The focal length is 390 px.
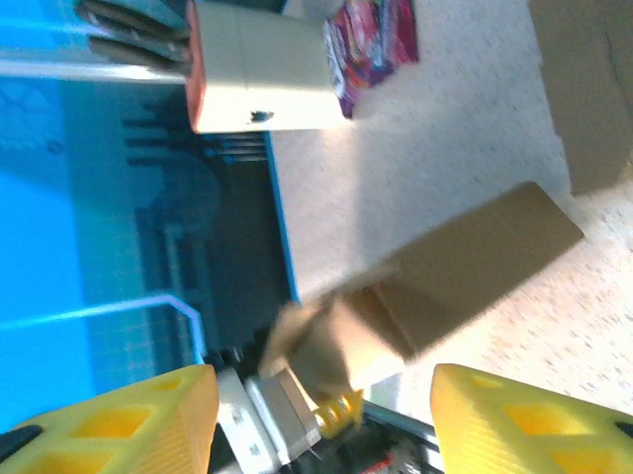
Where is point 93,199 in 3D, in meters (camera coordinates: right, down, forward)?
(-0.445, -0.081, 0.761)

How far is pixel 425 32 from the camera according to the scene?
391 mm

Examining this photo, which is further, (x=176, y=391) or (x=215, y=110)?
(x=215, y=110)

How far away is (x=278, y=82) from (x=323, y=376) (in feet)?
1.252

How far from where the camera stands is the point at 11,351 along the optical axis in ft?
2.198

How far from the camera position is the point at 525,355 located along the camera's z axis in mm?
326

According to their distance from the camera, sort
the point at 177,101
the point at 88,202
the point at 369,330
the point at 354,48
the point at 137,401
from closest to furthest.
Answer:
the point at 137,401 → the point at 369,330 → the point at 354,48 → the point at 88,202 → the point at 177,101

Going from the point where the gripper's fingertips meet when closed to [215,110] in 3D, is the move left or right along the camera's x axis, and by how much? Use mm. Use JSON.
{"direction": "left", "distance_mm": 130}

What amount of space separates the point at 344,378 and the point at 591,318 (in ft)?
0.619

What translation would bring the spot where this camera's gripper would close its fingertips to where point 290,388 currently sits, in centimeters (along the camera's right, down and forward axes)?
(-1.6, 4.5, 11.5)

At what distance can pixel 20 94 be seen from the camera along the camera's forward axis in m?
0.746

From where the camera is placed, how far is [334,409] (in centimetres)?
27.2

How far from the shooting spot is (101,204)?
0.765 m

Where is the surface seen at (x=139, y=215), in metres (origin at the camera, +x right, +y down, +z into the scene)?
(-0.364, -0.052, 0.789)

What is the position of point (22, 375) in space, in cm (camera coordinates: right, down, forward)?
(-51.7, 23.6, 67.0)

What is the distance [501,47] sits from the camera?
0.314 metres

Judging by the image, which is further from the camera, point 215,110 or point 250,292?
point 250,292

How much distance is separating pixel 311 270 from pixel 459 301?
55.0cm

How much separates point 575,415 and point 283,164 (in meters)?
0.779

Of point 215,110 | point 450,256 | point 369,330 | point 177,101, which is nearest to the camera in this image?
point 369,330

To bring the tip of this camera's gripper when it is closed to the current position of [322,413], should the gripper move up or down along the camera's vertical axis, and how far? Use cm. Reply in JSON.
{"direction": "down", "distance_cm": 8.5}

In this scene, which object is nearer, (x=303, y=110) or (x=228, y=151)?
(x=303, y=110)

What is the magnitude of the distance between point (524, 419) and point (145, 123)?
0.904 meters

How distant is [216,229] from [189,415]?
794 millimetres

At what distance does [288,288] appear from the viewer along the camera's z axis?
885mm

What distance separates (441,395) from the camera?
0.086 metres

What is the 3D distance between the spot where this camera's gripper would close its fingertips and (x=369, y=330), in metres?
0.096
